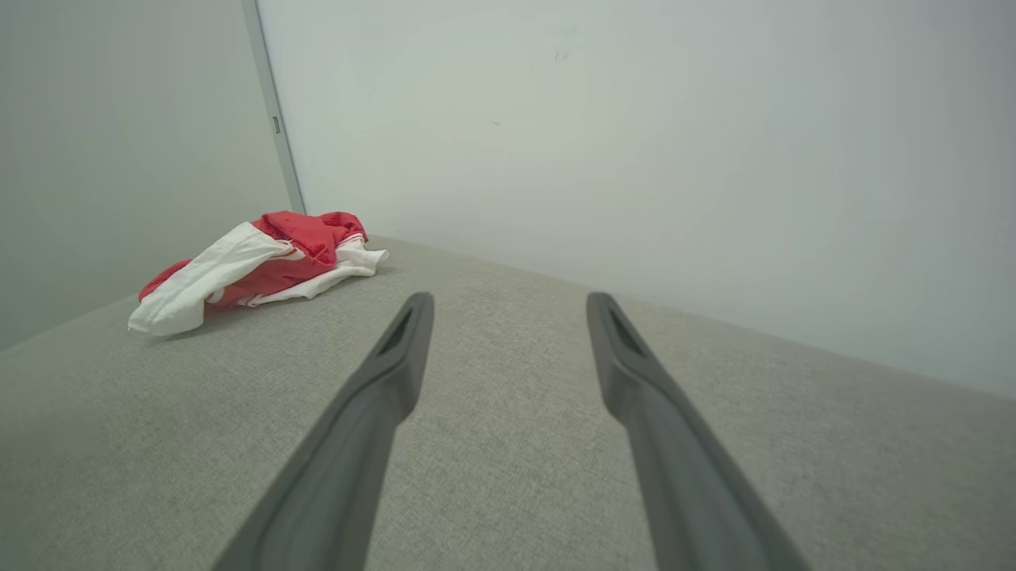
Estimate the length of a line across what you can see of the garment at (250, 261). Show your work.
Physical size ~ 8.4 cm
Endpoints: (241, 224), (261, 304)
Size in pixels = sqrt((261 - 241)**2 + (304 - 224)**2) = 82 px
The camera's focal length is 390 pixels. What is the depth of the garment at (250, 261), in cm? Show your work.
Distance from the camera = focal length * physical size / size in pixels = 390 * 8.4 / 82 = 40.0 cm
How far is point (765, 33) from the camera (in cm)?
40.9
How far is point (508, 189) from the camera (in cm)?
66.2
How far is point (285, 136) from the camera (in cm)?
95.4
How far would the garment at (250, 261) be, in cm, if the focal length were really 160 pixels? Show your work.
Distance from the camera = focal length * physical size / size in pixels = 160 * 8.4 / 82 = 16.4 cm
